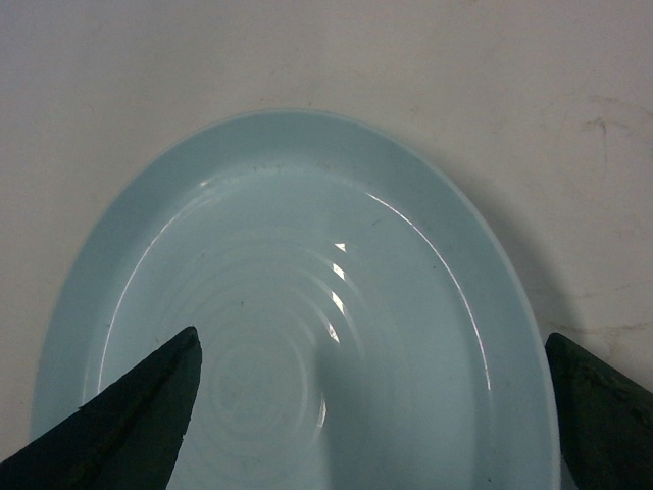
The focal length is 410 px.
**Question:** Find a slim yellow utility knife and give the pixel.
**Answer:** This photo doesn't show any slim yellow utility knife.

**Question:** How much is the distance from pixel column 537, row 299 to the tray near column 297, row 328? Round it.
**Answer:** 7cm

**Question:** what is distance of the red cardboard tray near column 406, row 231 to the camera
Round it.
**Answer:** No red cardboard tray in view, so I can't say.

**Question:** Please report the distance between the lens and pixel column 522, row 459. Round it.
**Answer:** 9cm

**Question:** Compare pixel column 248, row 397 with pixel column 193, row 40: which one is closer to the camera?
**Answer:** pixel column 248, row 397

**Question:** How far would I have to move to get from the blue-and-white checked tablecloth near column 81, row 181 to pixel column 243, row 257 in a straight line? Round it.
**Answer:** I don't see the blue-and-white checked tablecloth anywhere in the frame.

